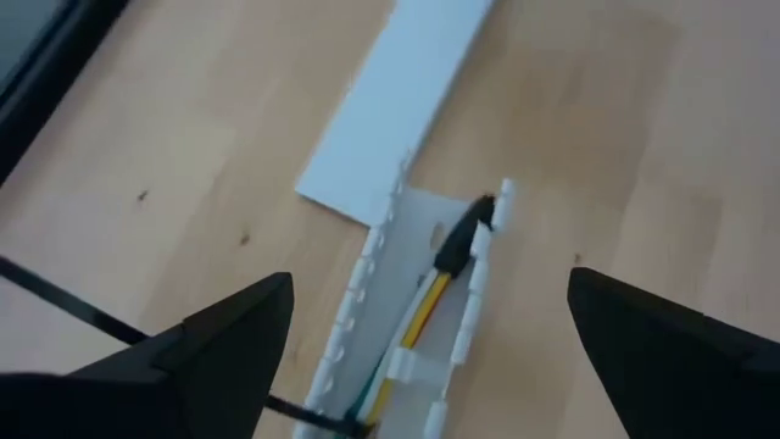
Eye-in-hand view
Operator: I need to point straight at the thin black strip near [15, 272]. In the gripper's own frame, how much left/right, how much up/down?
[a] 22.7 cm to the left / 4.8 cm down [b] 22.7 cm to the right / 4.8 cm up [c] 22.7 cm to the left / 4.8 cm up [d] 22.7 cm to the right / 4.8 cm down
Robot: a
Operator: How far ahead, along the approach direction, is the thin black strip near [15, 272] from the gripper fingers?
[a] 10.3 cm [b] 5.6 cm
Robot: a
